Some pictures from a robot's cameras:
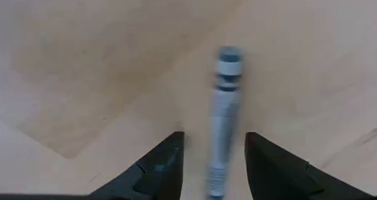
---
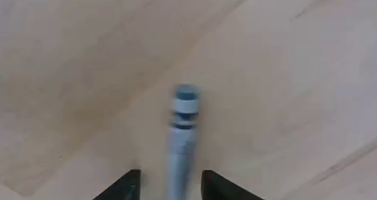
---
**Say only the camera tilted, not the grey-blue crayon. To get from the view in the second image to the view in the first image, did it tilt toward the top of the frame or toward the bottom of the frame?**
Toward the bottom of the frame.

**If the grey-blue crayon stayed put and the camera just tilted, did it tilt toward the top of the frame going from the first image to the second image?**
Yes.

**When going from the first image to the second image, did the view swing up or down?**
Up.

